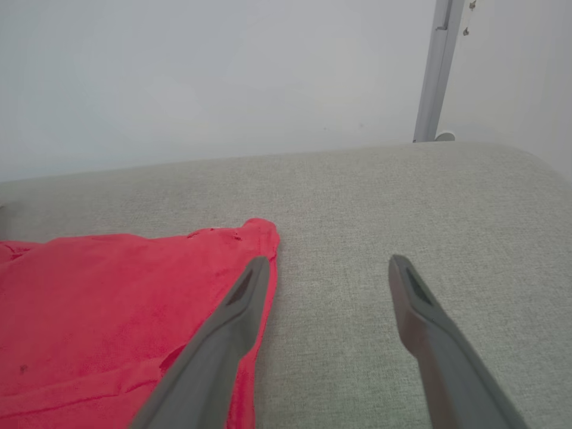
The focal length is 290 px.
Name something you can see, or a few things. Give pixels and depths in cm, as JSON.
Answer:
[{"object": "red hem", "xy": [251, 232], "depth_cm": 23.4}, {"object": "metal post", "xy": [436, 72], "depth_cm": 49.4}]

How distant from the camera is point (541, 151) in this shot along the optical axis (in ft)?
1.95

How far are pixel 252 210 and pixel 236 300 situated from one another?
8.00 inches

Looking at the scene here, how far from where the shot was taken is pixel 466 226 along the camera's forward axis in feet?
0.78

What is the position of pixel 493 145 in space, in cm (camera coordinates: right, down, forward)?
(25.9, -8.7, 33.5)

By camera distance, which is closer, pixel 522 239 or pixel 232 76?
pixel 522 239

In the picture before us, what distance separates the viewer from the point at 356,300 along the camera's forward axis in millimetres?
202

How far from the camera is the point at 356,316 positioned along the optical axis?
19.4 centimetres

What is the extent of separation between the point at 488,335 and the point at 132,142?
562mm

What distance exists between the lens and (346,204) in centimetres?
27.6

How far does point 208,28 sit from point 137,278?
1.184 ft

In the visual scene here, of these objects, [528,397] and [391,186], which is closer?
[528,397]

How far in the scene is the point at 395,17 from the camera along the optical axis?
402 millimetres

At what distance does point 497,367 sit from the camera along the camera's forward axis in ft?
0.52

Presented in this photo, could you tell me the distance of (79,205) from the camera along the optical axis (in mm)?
335

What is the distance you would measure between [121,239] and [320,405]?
0.20m

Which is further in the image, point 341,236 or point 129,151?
point 129,151

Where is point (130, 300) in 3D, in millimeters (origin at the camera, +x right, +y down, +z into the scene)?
(-105, 58, 213)
